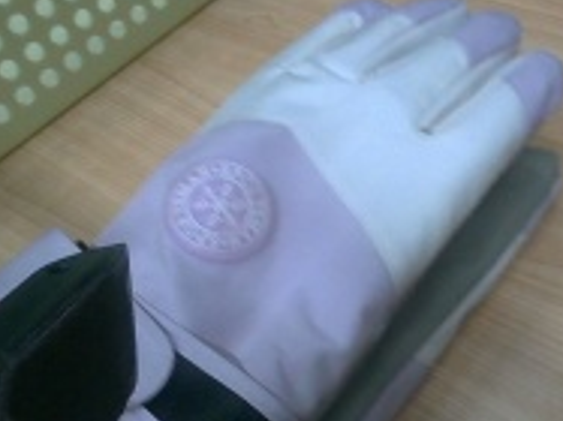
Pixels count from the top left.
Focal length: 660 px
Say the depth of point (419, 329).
~20.2 cm

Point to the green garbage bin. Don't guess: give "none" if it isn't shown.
none

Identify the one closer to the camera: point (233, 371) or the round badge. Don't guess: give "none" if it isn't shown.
Point (233, 371)

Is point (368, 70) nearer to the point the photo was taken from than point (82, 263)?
No

